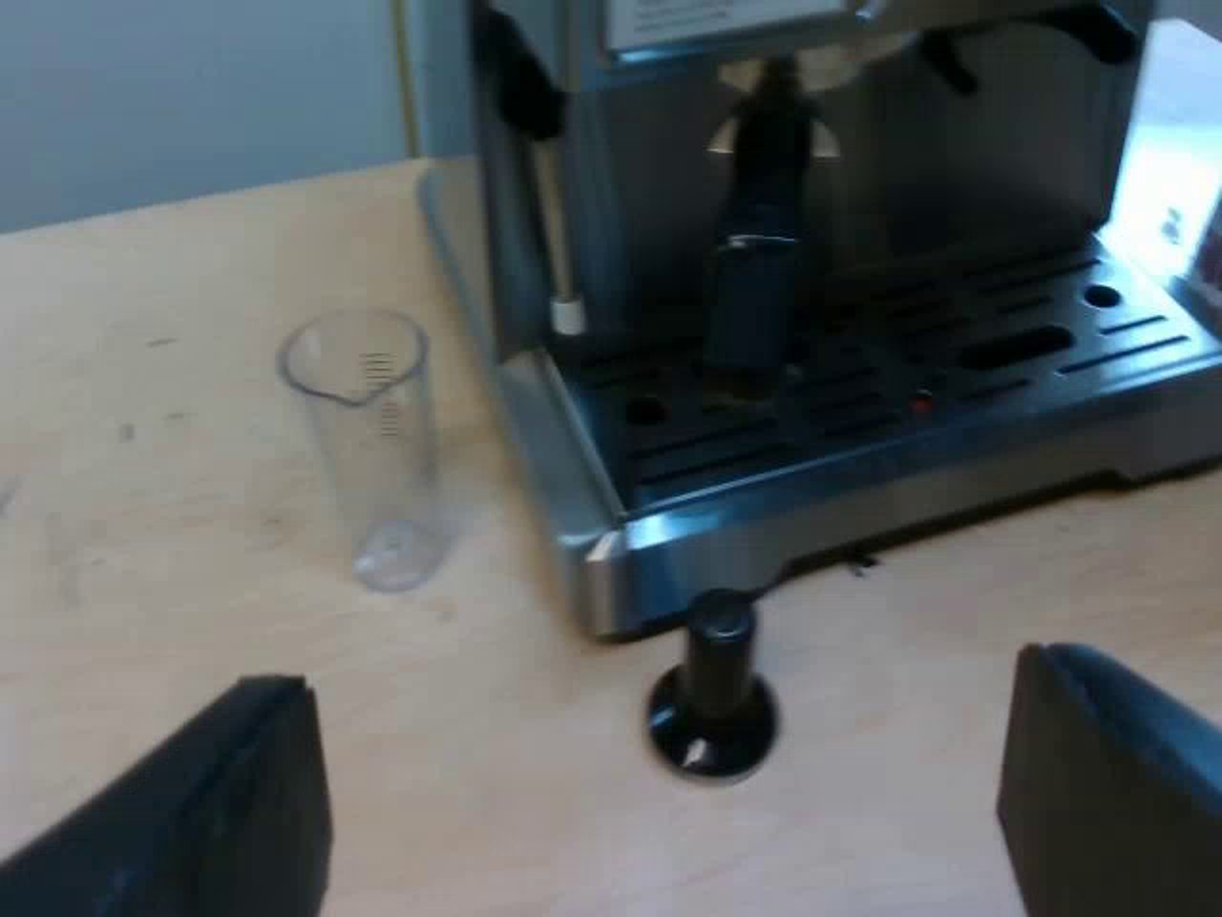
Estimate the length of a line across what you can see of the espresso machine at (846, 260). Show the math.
Real size ≈ 31.8 cm
Opposite edges: (470, 334), (1108, 210)
Size in the image = √((1108 − 470)² + (334 − 210)²) = 650 px
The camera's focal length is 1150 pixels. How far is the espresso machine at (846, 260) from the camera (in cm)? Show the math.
Distance = focal length × real size / size in the image = 1150 × 31.8 / 650 = 56.3 cm
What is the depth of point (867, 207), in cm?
51.8
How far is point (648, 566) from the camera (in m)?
0.43
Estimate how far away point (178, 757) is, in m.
0.10
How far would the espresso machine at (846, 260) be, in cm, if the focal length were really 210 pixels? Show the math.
Distance = focal length × real size / size in the image = 210 × 31.8 / 650 = 10.3 cm
